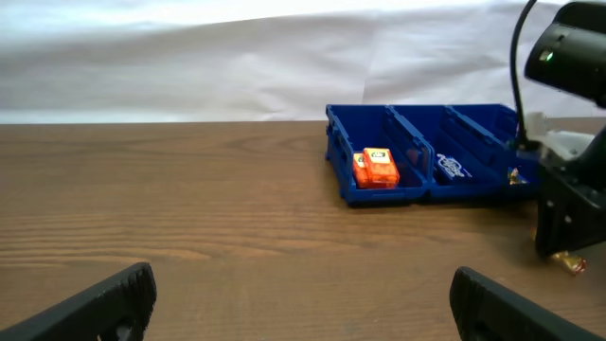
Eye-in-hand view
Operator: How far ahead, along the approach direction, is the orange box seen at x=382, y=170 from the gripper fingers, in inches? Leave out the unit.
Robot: 11.1
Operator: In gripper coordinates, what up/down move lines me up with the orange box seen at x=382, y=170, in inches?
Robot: 3.8 down
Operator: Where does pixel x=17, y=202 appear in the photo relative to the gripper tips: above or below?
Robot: above
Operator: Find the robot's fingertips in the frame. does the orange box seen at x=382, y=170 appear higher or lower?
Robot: higher
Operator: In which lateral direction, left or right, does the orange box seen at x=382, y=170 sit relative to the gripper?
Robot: right
